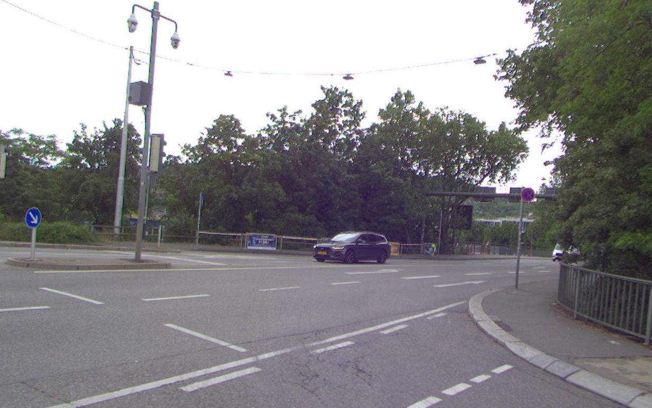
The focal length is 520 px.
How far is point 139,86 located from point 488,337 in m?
9.85

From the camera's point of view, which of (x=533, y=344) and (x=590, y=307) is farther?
(x=590, y=307)

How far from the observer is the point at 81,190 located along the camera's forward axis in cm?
3264

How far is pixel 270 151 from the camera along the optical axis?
118ft

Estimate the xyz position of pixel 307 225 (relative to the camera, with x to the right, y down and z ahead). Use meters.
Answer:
(-1.31, 1.50, 38.00)

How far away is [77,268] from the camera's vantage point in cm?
1115

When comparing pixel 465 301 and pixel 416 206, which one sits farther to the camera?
pixel 416 206

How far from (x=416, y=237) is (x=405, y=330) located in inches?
1694

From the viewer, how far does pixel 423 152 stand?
43615mm

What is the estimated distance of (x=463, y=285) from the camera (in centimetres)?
1679

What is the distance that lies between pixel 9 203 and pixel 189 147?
12013 mm

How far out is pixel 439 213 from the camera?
49253 millimetres

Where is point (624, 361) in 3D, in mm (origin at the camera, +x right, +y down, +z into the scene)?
(4030, 2031, 6724)

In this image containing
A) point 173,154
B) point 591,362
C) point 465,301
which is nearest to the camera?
point 591,362

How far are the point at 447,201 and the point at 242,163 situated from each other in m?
27.5

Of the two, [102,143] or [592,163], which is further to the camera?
[102,143]

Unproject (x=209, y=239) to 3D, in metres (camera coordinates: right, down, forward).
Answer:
(-7.49, 2.21, 34.02)

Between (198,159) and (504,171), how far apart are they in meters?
29.5

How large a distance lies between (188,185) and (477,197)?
2409 centimetres

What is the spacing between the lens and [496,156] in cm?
4731

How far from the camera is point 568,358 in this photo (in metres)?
6.58

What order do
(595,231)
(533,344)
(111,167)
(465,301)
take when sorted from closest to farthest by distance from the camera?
(533,344), (595,231), (465,301), (111,167)

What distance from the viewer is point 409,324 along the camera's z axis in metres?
8.83
